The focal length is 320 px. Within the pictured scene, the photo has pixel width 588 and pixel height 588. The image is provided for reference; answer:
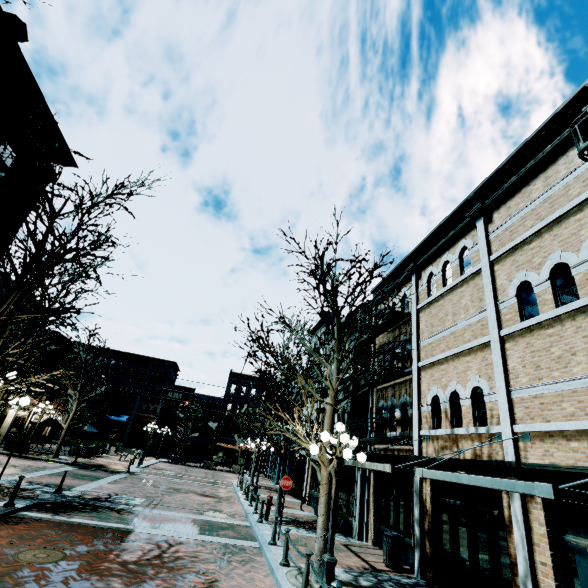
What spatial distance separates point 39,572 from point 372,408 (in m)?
12.8

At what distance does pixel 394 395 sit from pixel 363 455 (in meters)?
6.47

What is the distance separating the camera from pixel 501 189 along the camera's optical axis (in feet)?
33.5

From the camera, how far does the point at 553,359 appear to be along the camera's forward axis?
739cm

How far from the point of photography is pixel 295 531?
12.8 m

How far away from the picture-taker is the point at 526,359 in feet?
26.4

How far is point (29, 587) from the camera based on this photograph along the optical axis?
223 inches

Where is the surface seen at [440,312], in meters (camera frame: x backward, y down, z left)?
(-12.08, 0.72, -5.50)

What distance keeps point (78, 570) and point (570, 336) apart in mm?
11860

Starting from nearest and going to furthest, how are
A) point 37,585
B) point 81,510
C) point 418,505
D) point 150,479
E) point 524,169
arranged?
point 37,585 < point 524,169 < point 418,505 < point 81,510 < point 150,479

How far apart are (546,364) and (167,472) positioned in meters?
29.4

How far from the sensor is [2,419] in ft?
110

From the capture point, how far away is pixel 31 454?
75.2 feet

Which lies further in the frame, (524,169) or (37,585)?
(524,169)

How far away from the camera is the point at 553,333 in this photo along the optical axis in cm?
755

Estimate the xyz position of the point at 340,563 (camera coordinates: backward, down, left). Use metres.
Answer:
(-9.75, 8.44, -1.45)

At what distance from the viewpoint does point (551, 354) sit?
7.47 metres

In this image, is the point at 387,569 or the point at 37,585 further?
the point at 387,569

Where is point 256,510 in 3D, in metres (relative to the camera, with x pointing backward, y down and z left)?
(-15.12, 10.48, 1.82)

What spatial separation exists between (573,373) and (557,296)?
6.38ft

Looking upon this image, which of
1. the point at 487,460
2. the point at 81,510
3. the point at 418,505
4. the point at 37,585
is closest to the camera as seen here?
the point at 37,585

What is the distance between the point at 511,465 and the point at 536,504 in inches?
31.8

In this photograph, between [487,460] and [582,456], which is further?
[487,460]
